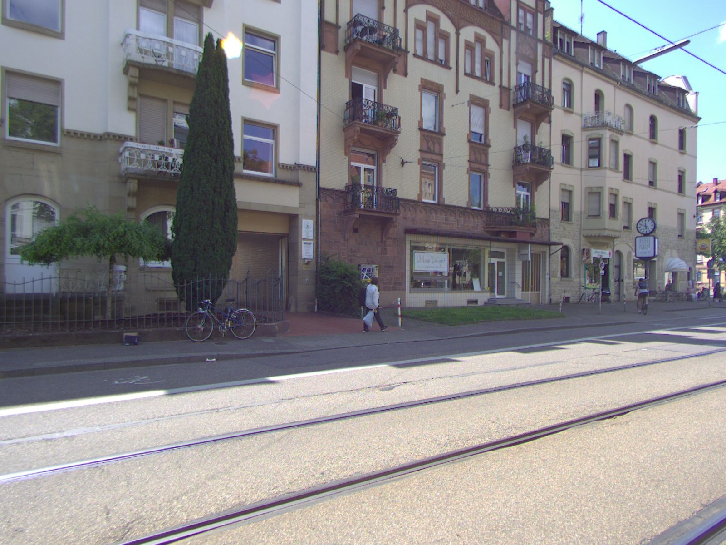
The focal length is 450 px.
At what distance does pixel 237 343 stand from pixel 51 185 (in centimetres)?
896

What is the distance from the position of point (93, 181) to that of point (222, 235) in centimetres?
644

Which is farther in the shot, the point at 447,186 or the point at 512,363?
the point at 447,186

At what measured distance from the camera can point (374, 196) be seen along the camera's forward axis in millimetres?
20935

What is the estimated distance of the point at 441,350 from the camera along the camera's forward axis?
9.68m

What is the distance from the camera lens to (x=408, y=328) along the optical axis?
1347 centimetres

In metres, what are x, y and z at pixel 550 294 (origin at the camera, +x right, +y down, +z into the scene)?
(11.69, 1.36, 28.43)

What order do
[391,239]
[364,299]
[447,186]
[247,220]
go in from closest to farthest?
1. [364,299]
2. [247,220]
3. [391,239]
4. [447,186]

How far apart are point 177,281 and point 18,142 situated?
741cm

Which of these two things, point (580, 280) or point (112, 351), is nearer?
point (112, 351)

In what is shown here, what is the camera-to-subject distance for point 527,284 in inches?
1091

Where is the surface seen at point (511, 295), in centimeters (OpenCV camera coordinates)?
(833, 126, 2545)

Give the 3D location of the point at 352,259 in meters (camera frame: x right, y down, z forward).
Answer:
(-0.49, -0.57, 20.08)

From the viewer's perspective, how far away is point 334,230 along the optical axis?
64.0ft

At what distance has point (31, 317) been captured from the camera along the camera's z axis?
10570mm

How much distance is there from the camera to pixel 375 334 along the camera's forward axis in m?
12.1

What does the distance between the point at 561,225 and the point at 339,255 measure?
1694cm

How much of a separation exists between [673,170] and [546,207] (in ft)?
61.5

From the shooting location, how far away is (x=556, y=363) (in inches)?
324

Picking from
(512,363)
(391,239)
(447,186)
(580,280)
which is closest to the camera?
(512,363)

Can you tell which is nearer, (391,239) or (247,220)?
(247,220)

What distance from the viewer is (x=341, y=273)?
1720 centimetres

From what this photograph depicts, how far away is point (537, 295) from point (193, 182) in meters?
23.3
